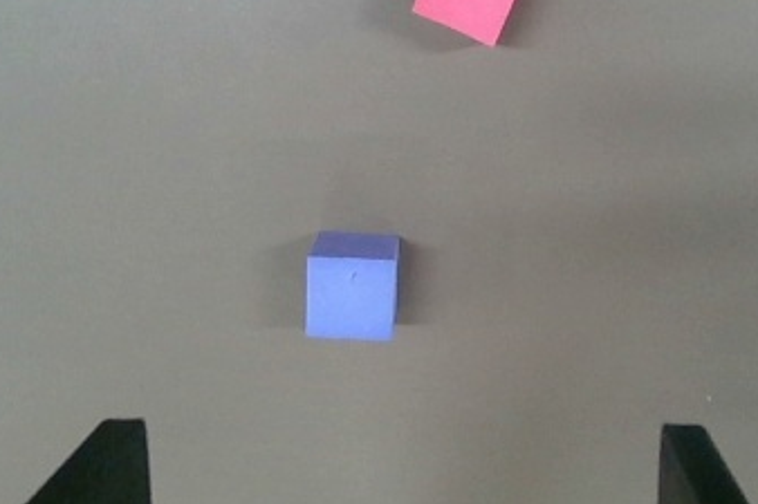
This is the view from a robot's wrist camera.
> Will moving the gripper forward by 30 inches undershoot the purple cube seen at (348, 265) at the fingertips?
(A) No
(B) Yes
A
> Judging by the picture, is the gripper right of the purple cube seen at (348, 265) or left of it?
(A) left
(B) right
B
